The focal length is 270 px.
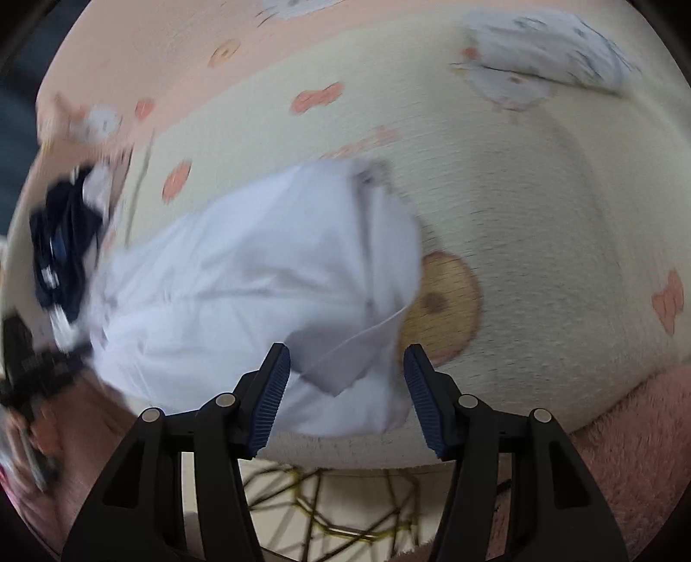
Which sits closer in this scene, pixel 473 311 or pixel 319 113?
pixel 473 311

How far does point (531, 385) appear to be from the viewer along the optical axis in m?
0.10

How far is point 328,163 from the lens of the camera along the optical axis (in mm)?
158

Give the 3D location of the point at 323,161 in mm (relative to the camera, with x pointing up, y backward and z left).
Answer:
(84, -165, 15)

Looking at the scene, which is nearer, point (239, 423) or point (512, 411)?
point (239, 423)

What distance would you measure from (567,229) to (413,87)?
0.15m

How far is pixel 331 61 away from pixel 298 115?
0.294ft

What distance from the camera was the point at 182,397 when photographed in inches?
6.79

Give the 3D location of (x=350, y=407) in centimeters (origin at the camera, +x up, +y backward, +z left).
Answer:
(-6.4, -12.9, -0.3)

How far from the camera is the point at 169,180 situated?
0.824 feet

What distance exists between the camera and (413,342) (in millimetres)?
129

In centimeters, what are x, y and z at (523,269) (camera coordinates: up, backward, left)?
(0.9, -11.6, -9.3)

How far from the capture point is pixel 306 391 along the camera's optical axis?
13.6 cm

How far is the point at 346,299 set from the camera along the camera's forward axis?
0.14m

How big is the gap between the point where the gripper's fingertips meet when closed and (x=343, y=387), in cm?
1.7

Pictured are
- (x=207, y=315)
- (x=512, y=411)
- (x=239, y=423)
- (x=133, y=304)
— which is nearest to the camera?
(x=239, y=423)

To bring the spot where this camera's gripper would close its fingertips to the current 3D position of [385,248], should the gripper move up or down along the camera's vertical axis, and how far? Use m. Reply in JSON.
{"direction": "up", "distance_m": 0.056}

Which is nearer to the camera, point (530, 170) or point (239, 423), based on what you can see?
point (239, 423)

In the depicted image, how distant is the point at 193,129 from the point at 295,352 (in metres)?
0.33

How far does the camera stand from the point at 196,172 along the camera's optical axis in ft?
0.75

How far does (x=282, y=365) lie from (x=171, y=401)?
0.520 feet

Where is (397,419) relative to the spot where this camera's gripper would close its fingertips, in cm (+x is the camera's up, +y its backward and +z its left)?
(-3.2, 0.7, -2.6)

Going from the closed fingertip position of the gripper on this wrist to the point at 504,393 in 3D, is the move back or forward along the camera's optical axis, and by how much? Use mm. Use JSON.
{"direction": "back", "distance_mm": 22}

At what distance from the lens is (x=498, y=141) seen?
13.2 cm

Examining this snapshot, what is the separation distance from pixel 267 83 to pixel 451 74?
20.2 centimetres

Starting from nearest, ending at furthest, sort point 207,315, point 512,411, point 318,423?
point 512,411 → point 318,423 → point 207,315
